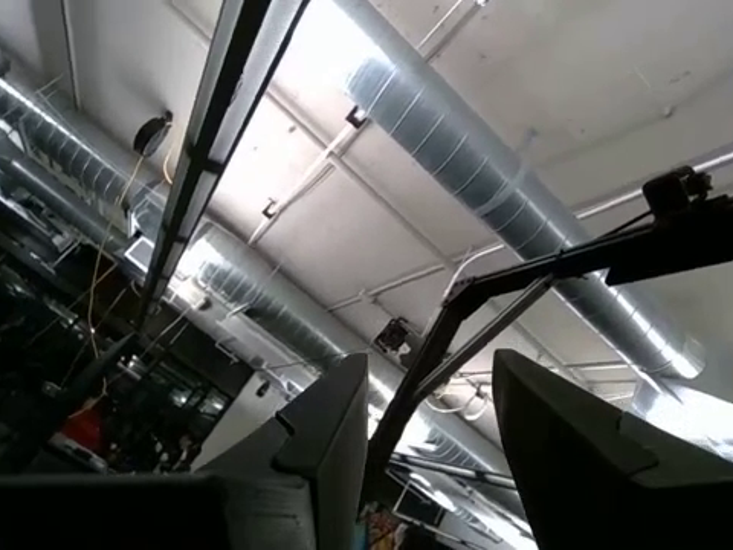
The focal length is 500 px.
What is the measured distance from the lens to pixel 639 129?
6.537 ft

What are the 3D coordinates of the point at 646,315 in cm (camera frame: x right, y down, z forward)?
(127.1, 18.4, 219.0)

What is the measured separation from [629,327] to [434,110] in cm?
130.4

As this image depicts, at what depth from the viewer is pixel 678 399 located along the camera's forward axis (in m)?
2.340

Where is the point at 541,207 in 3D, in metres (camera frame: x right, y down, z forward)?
(0.780, -0.302, 2.180)

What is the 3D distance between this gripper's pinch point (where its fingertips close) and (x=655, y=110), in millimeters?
2210

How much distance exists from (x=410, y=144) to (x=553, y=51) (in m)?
0.688

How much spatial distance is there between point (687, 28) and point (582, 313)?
1188 millimetres

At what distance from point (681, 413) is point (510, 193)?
1434 millimetres

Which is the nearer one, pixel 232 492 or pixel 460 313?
pixel 232 492

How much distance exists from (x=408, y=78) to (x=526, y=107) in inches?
23.16

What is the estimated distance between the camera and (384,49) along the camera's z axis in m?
2.037

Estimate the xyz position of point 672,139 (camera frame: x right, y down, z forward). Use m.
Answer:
(1.230, -0.543, 1.938)

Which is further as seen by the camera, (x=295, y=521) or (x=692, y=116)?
(x=692, y=116)

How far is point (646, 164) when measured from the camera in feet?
6.825

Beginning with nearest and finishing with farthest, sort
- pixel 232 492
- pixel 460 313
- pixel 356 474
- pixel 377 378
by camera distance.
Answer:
pixel 232 492 → pixel 356 474 → pixel 460 313 → pixel 377 378

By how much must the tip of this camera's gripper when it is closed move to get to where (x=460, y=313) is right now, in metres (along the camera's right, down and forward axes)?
(0.165, 0.054, 0.822)

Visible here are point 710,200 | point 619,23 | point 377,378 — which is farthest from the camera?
point 377,378

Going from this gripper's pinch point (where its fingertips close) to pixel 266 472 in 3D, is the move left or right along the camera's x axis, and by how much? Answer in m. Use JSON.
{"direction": "left", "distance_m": 0.025}

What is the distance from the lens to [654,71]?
179.9 cm

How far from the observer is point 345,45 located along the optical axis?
6.690 feet

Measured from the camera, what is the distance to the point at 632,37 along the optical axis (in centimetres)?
176.4

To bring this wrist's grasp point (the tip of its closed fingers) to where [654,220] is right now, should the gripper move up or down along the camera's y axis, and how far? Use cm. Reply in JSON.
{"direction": "up", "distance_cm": 8.5}

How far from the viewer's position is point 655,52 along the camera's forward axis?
174.9 centimetres

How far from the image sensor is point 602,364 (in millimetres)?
3320

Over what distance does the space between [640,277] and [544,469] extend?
2.053 feet

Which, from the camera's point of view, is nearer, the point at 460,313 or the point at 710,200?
the point at 710,200
